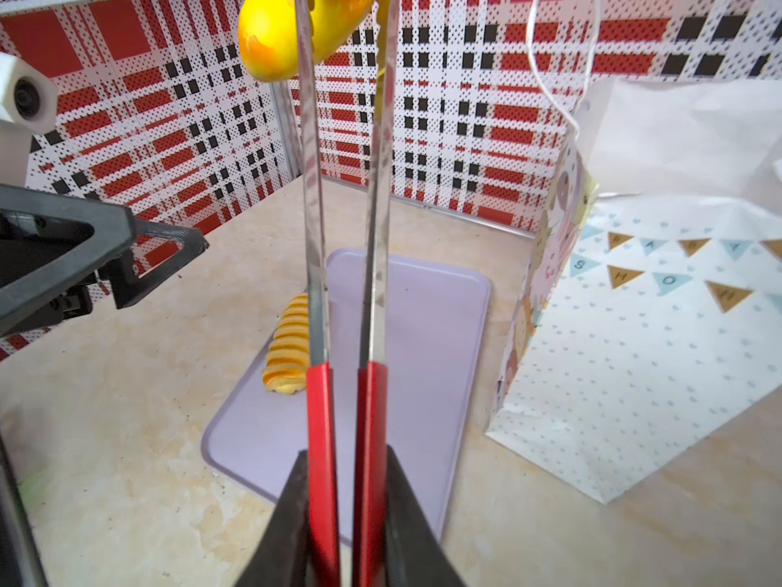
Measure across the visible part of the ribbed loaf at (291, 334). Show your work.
Actual span ≈ 12.9 cm
Edge pixels: (282, 393), (297, 295)
Span in the image = √((297 - 282)² + (393 - 295)²) = 99 px
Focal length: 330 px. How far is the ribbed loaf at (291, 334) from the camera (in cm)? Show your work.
Distance = focal length × actual span / span in the image = 330 × 12.9 / 99 = 43.0 cm
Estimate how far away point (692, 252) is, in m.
0.157
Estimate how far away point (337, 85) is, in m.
0.699
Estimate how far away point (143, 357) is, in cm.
48.2
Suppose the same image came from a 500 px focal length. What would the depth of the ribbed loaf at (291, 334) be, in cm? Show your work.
Distance = focal length × actual span / span in the image = 500 × 12.9 / 99 = 65.2 cm
